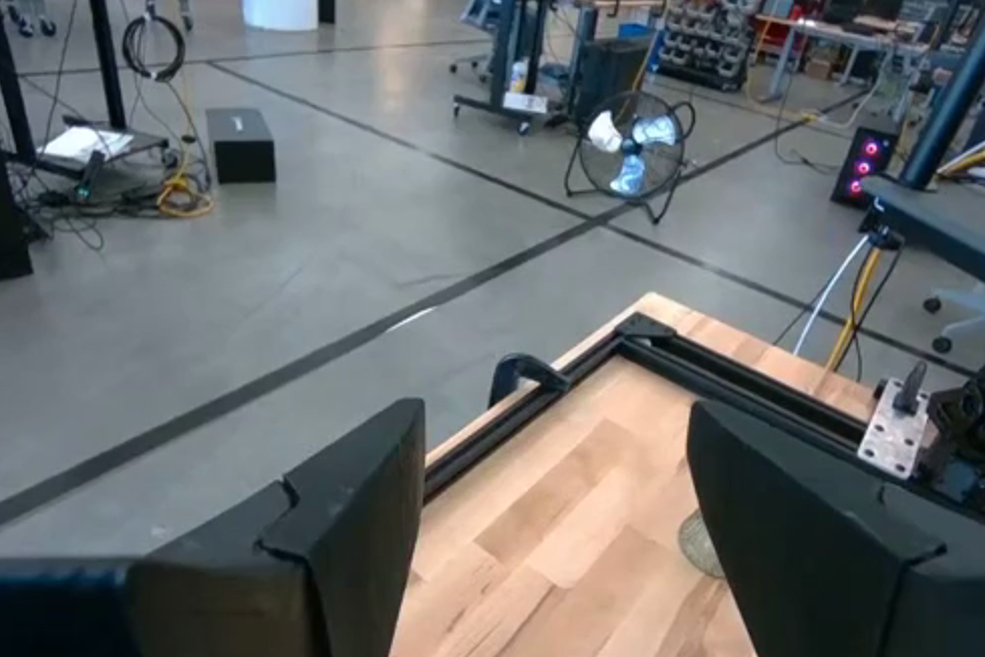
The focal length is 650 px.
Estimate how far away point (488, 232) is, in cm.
301.1
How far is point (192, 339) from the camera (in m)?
2.087
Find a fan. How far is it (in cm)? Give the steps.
Pixel: (627, 152)
Edges: (615, 197), (649, 93)
Size in pixels = √((649 − 615)² + (197 − 93)²) = 109 px
Actual size ≈ 60.4 cm
Distance from the camera = focal length × actual size / size in pixels = 650 × 60.4 / 109 = 360.2 cm
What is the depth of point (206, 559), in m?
0.057
